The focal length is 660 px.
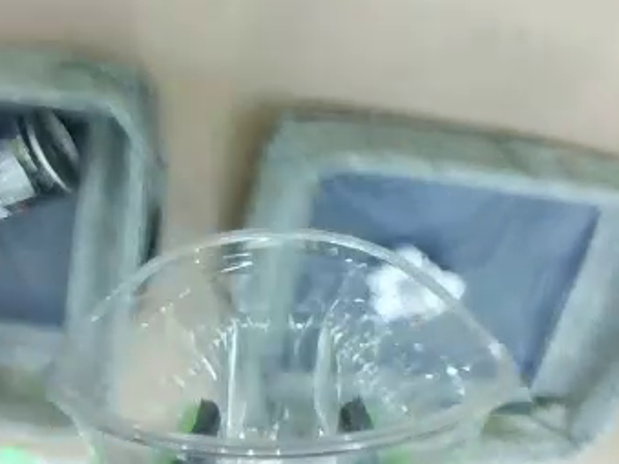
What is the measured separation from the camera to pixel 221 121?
391mm

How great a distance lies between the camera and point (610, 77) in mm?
413

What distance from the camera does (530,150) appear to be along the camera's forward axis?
0.40 meters

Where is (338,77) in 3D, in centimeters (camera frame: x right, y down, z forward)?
(1.8, -9.2, 39.0)

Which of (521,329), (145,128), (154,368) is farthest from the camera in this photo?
(521,329)

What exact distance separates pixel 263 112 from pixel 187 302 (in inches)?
10.25

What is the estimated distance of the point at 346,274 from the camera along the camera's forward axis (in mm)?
150

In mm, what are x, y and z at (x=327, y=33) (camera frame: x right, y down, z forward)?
(12, -116, 378)

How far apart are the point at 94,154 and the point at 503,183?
234 mm

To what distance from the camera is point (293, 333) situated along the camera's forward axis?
14.6 cm

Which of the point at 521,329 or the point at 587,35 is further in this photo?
the point at 521,329

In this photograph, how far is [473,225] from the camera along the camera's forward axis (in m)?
0.44

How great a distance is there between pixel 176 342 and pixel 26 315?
325mm

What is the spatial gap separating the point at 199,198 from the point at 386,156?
0.14m

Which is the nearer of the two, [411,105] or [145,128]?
[145,128]

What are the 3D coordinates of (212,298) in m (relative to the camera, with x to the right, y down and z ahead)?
(-0.022, 0.015, 0.148)

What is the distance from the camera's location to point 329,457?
0.290 ft

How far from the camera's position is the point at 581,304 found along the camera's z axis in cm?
47.8

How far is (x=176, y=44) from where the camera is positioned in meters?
0.37

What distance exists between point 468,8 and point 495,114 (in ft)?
0.23

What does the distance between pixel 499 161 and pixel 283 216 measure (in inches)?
4.97

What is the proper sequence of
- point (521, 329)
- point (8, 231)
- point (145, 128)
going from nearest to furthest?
1. point (145, 128)
2. point (8, 231)
3. point (521, 329)

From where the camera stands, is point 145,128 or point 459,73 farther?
point 459,73
